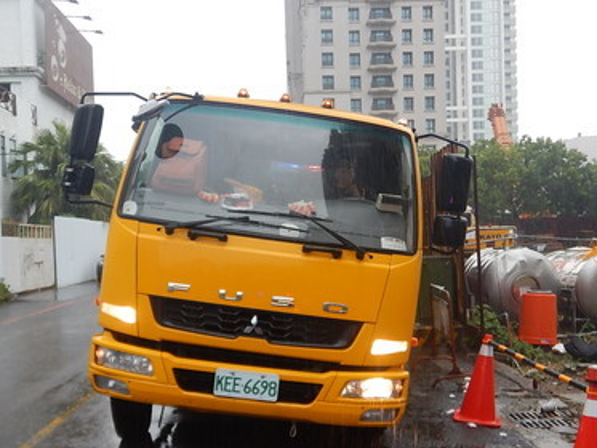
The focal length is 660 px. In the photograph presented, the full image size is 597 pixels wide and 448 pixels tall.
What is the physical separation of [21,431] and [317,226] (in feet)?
10.6

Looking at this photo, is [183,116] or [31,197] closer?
[183,116]

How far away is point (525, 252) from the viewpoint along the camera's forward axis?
38.8 ft

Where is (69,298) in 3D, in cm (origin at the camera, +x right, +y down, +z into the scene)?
(-655, 214, 1877)

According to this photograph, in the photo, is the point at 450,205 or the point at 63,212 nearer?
the point at 450,205

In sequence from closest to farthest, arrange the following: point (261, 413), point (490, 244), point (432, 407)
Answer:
point (261, 413), point (432, 407), point (490, 244)

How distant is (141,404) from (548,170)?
51.2 metres

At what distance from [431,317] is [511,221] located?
44.3 m

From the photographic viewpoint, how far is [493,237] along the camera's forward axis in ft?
56.4

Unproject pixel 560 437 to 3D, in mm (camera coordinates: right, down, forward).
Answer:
(2281, 1859, 5692)

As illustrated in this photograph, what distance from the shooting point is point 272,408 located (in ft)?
13.8

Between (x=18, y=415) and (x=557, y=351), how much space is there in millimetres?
7431

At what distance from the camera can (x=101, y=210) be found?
35516 mm

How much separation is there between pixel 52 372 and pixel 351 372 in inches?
206

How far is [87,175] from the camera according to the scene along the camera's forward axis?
5091 mm

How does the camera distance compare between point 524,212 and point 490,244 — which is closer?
point 490,244

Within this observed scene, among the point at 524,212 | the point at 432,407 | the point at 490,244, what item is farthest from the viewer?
the point at 524,212

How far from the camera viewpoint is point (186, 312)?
4227 millimetres

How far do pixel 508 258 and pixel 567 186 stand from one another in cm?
4247

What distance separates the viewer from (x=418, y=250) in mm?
4672

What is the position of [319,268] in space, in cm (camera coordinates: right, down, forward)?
(13, 28, 423)

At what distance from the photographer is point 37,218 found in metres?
30.7

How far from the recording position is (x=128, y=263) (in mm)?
4319
